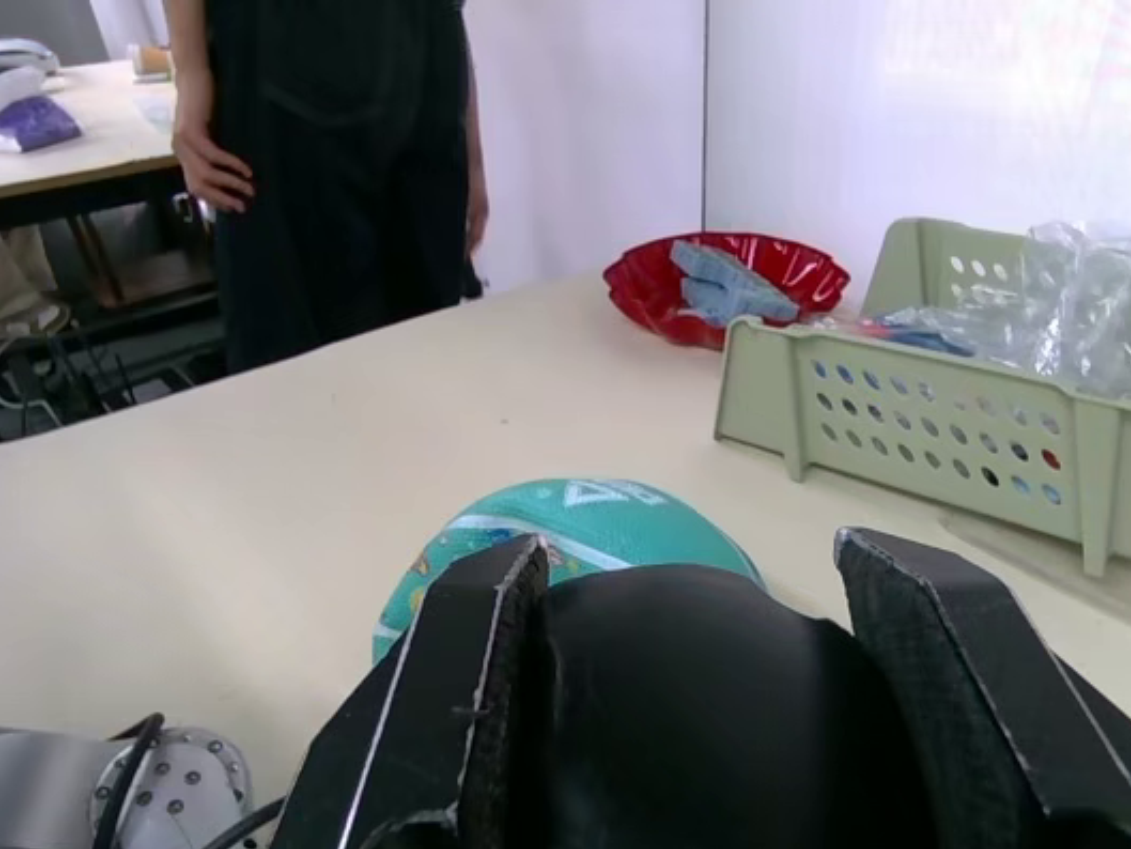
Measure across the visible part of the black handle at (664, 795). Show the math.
True size: about 3.5 cm
Endpoints: (514, 795), (924, 795)
Size in the image = 924 - 514 = 410 px
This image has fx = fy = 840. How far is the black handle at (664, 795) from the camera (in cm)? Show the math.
Distance = focal length * true size / size in the image = 840 * 3.5 / 410 = 7.2 cm
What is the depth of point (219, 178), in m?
1.00
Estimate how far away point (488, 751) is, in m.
0.06
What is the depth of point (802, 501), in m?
0.59
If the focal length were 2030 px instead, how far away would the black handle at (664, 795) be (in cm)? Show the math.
Distance = focal length * true size / size in the image = 2030 * 3.5 / 410 = 17.3 cm
